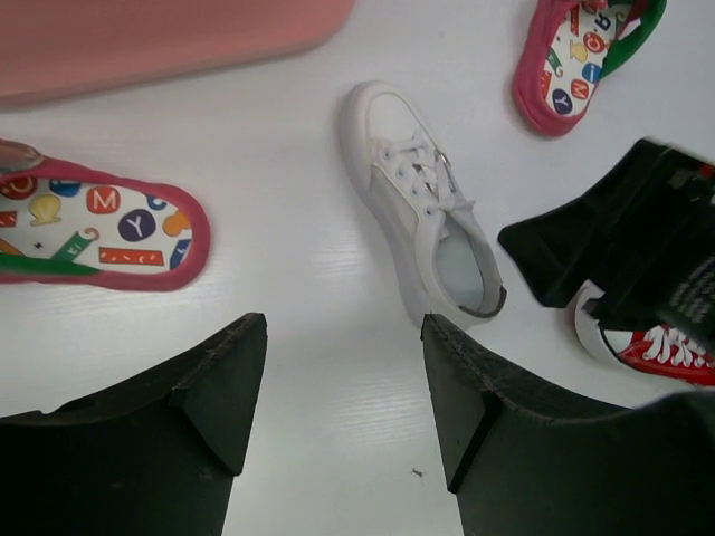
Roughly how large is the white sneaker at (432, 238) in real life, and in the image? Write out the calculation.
Actual size ≈ 22.8 cm
Edge pixels: (365, 82), (469, 324)
Size in the image = √((469 - 365)² + (324 - 82)²) = 263 px
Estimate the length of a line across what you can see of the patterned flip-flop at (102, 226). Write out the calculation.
Actual size ≈ 8.3 cm
Edge pixels: (99, 284), (106, 173)
Size in the image = √((106 - 99)² + (284 - 173)²) = 111 px
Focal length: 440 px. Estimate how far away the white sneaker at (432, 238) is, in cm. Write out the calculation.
Distance from the camera = focal length · actual size / size in the image = 440 · 22.8 / 263 = 38.1 cm
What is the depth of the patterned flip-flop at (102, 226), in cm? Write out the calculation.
Distance from the camera = focal length · actual size / size in the image = 440 · 8.3 / 111 = 32.9 cm
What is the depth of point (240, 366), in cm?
11.8
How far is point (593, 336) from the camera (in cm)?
43.2
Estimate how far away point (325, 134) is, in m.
0.407
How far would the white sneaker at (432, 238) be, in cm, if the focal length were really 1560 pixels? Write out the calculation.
Distance from the camera = focal length · actual size / size in the image = 1560 · 22.8 / 263 = 135.2 cm
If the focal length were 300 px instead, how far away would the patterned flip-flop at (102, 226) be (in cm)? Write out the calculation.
Distance from the camera = focal length · actual size / size in the image = 300 · 8.3 / 111 = 22.4 cm
